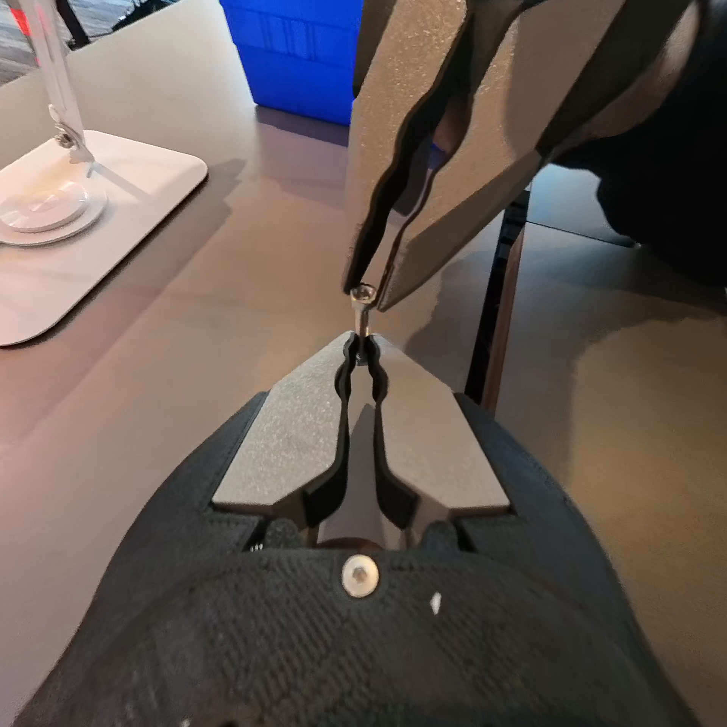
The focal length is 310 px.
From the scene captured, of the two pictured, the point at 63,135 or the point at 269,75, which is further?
the point at 269,75

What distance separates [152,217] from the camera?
9.95 inches

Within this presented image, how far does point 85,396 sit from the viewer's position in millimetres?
183

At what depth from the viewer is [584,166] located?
7.94 inches

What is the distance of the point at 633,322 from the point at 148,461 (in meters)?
0.331

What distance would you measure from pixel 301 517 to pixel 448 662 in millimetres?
38

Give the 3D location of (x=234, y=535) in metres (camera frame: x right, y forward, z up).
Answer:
(-0.025, 0.059, -0.033)

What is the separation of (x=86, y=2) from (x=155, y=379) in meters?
4.260

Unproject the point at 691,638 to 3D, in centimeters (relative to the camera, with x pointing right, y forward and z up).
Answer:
(15.0, 13.9, -12.5)

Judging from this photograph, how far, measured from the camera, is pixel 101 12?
7.821 feet

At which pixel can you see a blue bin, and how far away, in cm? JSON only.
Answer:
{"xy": [299, 59], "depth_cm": 29.5}

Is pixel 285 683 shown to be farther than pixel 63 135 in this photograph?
No

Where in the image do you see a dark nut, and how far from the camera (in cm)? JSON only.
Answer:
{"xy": [360, 357], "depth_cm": 13.4}

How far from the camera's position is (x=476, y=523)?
61mm

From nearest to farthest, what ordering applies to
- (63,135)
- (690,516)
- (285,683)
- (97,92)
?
(285,683) → (690,516) → (63,135) → (97,92)

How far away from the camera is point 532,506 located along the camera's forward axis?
0.064 m

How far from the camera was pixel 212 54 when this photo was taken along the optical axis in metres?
0.412

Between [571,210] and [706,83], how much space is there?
0.136m

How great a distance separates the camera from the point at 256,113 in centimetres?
34.4
